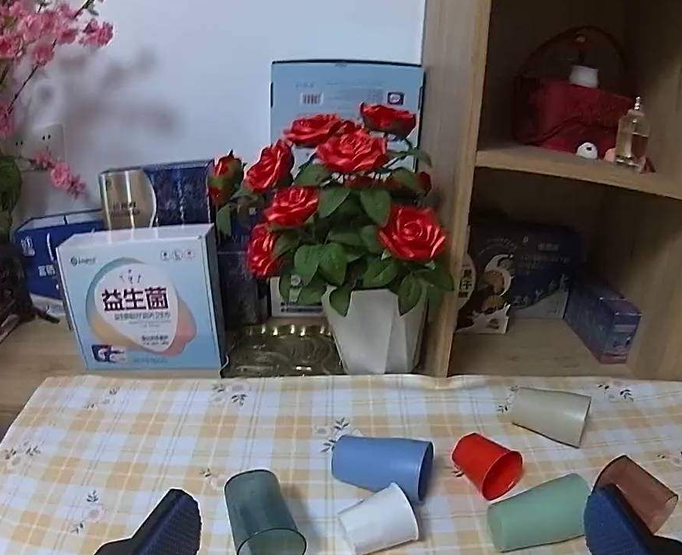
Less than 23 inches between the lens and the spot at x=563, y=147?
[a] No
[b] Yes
[a]
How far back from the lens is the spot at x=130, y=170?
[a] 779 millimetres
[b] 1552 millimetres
[a]
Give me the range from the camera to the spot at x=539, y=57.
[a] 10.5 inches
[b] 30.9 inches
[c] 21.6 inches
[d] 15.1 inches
[b]
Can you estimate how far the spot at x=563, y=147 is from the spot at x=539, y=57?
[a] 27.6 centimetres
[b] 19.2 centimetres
[b]
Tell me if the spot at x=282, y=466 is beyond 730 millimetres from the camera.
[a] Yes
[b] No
[b]
